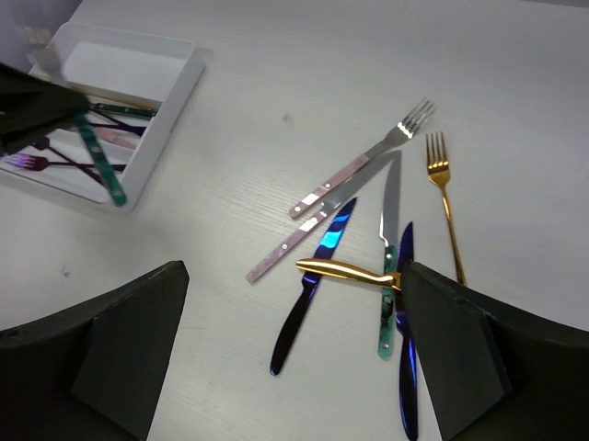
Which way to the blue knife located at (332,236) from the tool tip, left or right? right
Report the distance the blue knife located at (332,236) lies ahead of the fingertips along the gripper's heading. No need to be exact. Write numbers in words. seventeen centimetres
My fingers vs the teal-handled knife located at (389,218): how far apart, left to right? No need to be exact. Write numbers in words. eleven centimetres to the right
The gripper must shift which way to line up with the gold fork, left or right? right
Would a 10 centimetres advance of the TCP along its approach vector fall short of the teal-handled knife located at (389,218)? yes
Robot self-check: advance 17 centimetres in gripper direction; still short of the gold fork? yes
